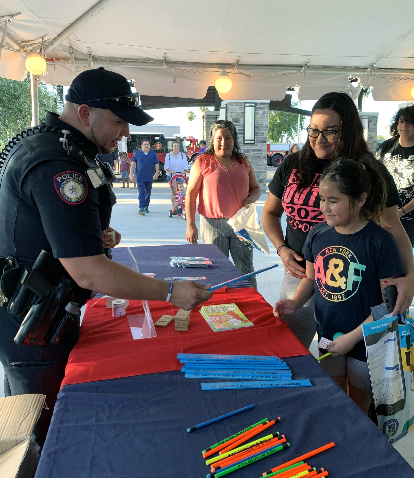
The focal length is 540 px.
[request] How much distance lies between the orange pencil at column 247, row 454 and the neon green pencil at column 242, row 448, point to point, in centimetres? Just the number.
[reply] 2.0
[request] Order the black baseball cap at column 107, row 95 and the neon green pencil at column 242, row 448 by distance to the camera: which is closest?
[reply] neon green pencil
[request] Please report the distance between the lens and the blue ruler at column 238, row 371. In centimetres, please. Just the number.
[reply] 148.2
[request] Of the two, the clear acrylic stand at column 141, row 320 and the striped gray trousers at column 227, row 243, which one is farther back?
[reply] striped gray trousers
